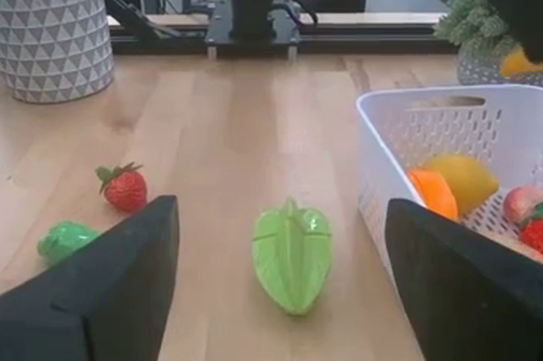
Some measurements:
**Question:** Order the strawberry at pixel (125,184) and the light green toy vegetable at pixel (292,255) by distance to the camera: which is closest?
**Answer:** light green toy vegetable

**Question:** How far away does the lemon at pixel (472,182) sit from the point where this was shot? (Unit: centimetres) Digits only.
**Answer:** 33.2

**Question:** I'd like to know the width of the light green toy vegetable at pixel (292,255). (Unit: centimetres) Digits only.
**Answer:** 4.6

